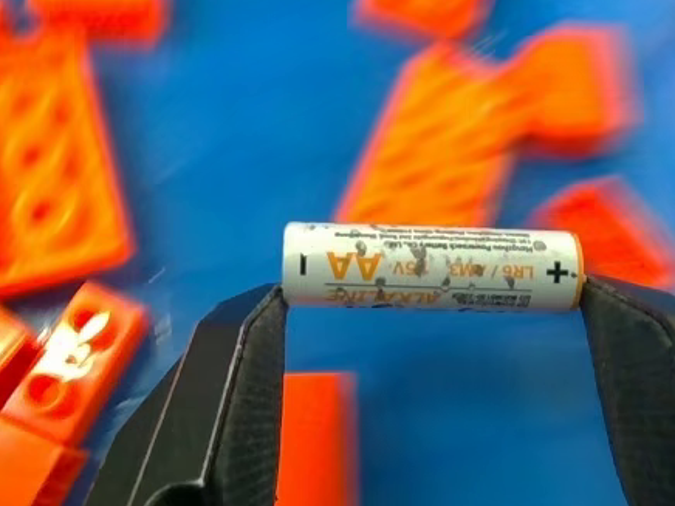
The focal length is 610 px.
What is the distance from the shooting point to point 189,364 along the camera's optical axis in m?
0.074

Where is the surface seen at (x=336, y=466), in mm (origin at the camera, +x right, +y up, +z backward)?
(0, -37, -106)

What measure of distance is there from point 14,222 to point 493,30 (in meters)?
0.125

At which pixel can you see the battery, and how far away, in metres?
(431, 266), 0.097 metres

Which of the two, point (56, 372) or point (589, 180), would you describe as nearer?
point (56, 372)

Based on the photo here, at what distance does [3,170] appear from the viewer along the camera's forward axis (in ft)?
0.412

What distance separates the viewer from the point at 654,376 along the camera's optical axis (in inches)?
2.96

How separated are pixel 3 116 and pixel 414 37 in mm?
100

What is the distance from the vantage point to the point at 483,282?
0.321 feet

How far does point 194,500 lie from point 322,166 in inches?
3.67

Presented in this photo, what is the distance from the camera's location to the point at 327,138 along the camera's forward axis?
0.144 m

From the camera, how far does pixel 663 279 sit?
0.409 ft

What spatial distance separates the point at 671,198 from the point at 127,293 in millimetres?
123

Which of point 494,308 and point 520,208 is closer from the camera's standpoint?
point 494,308

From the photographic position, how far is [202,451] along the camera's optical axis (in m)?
0.063

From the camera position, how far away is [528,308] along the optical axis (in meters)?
0.100

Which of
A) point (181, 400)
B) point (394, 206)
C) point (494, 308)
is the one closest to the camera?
point (181, 400)

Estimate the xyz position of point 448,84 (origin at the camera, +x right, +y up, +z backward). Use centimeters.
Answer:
(2.6, 3.9, -14.3)
